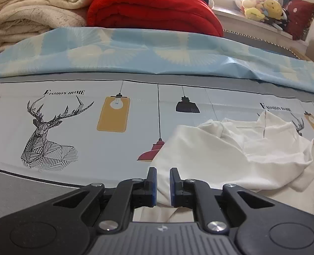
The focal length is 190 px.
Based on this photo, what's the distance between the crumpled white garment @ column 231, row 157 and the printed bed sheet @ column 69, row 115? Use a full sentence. The Euclidean distance from the crumpled white garment @ column 231, row 157 to the printed bed sheet @ column 69, row 115 measures 13.1 inches.
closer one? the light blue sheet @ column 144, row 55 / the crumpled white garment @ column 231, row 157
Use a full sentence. In this photo, of the light blue sheet @ column 144, row 55 and the crumpled white garment @ column 231, row 157, the one closer to the camera is the crumpled white garment.
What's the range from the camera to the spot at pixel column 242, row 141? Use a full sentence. In camera coordinates, the spot at pixel column 242, row 141 has a depth of 13.3 inches.
